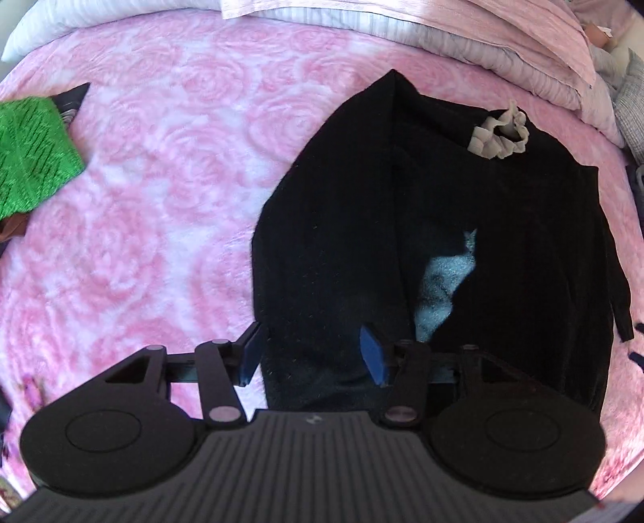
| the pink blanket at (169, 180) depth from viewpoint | 312 mm |
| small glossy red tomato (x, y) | not in the image |
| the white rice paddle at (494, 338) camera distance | white rice paddle not visible |
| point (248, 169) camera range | 314 mm |
